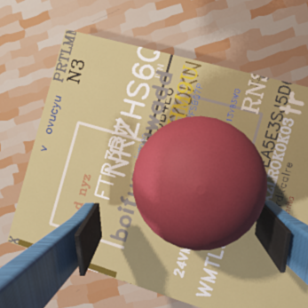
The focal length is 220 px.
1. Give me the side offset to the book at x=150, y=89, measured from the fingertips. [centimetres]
left by 1.8 cm
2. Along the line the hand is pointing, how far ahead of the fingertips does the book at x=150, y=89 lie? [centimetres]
4.4 cm
